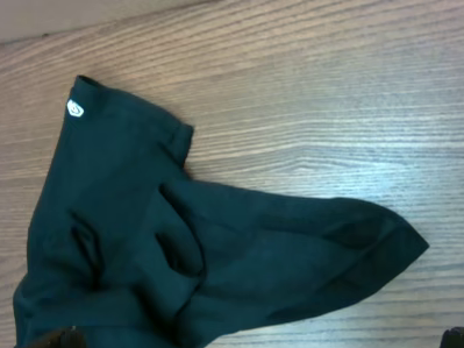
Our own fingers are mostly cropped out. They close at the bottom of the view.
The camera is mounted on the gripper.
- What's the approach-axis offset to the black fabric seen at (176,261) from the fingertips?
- About 8.8 inches.
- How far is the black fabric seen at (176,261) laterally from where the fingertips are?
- I'd say 3.2 inches to the left.
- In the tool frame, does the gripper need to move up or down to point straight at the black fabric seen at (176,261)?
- Move down.
